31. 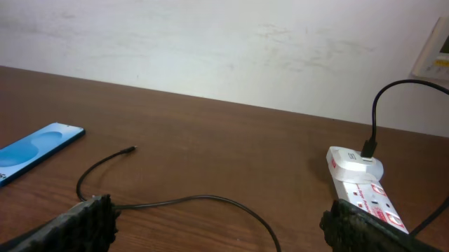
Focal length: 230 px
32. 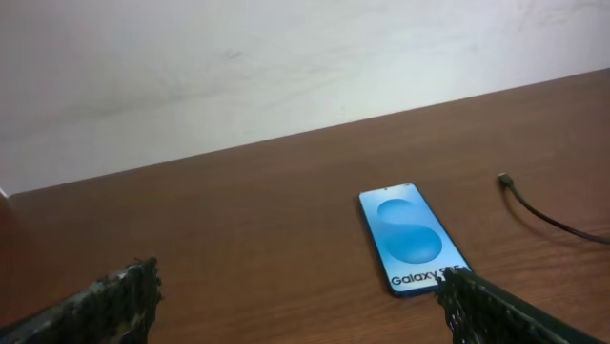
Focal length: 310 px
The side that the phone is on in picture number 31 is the left.
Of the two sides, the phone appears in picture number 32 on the right.
